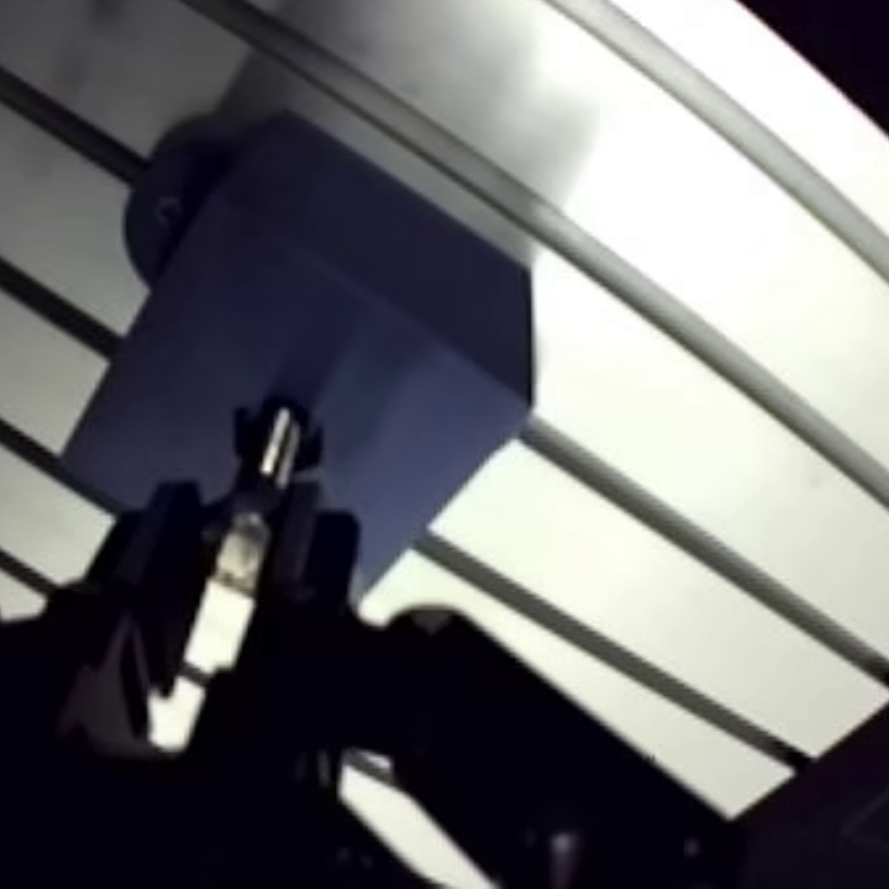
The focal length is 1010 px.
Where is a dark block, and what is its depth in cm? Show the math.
Pixel: (335, 303)
Endpoints: (155, 282), (487, 454)
Size in the image = √((487 - 155)² + (454 - 282)²) = 374 px
Actual size ≈ 7.3 cm
Depth = focal length · actual size / size in the image = 1010 · 7.3 / 374 = 19.7 cm
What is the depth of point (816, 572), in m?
0.294
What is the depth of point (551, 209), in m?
0.252
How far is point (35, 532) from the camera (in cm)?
31.6
